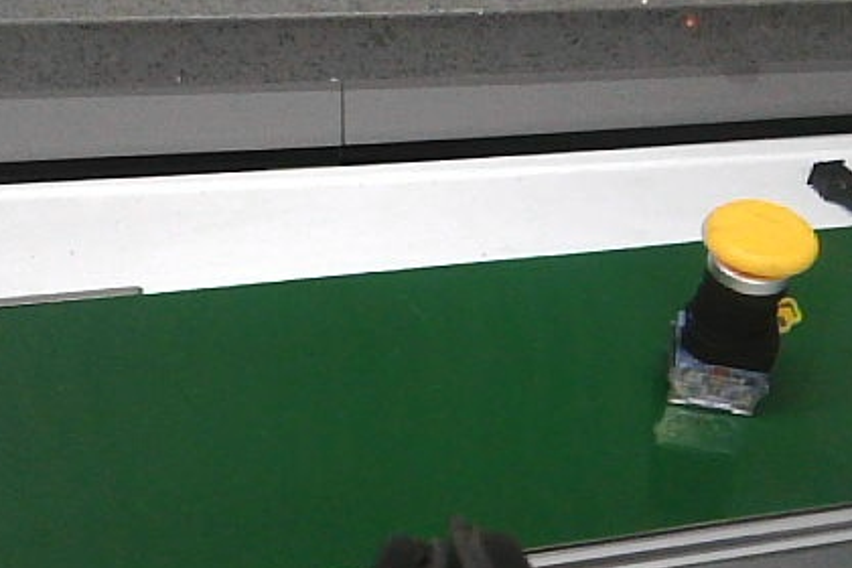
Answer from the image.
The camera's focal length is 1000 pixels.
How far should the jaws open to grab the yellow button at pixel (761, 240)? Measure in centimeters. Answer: 3.8 centimeters.
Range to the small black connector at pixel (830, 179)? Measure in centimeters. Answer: 61.1 centimeters.
